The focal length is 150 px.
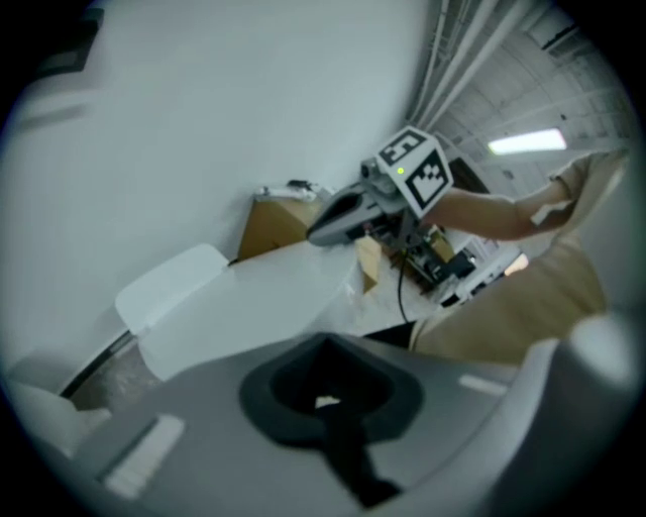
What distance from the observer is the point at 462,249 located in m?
2.734

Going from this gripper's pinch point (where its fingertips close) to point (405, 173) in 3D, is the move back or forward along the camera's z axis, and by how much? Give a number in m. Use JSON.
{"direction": "forward", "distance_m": 0.022}

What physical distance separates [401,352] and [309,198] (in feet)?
3.401

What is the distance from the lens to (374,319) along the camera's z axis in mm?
1566

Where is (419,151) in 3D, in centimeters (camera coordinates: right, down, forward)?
(9.7, -10.9, 12.1)

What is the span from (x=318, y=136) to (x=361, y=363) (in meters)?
1.104

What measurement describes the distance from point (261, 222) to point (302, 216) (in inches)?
9.24

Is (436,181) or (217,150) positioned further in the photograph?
(217,150)

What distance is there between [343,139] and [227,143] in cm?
104.8

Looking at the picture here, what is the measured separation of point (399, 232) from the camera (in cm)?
19.4

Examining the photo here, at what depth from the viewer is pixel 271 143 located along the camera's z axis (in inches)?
22.33

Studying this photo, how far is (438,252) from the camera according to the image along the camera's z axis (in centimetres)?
277.6

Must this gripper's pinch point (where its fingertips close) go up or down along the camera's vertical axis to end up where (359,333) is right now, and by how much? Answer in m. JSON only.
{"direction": "down", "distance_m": 0.637}

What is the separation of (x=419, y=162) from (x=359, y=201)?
0.087 m

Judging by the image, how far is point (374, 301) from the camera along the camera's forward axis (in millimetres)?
1803

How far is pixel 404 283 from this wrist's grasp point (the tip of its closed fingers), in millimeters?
3174

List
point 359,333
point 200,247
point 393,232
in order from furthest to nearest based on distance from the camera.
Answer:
point 359,333, point 200,247, point 393,232

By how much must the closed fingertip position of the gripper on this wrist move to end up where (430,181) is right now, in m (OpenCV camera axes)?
(0.108, -0.139, 0.025)

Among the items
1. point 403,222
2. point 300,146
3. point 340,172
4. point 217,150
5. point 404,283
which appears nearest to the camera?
point 403,222

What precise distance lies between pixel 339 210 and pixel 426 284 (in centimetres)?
392.9

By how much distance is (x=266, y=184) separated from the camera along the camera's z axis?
2.509 feet

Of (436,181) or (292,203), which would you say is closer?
(436,181)

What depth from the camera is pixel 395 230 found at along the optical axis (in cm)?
20.4

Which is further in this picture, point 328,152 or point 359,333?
point 359,333

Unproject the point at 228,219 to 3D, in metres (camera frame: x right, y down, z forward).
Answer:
(-0.483, -0.204, 0.691)

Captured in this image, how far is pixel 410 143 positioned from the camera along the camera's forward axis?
0.130 m

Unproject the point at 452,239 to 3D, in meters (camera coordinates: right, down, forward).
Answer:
(3.112, -0.475, 3.013)
